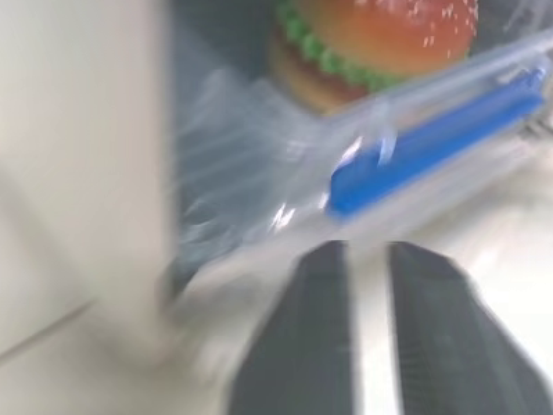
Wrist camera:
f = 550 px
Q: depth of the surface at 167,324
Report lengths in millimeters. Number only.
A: 184
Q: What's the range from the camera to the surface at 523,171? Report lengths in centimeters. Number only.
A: 29.3
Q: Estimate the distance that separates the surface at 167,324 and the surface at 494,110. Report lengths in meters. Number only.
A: 0.163
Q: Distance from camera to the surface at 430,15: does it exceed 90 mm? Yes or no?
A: Yes.
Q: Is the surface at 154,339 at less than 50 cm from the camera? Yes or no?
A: Yes.
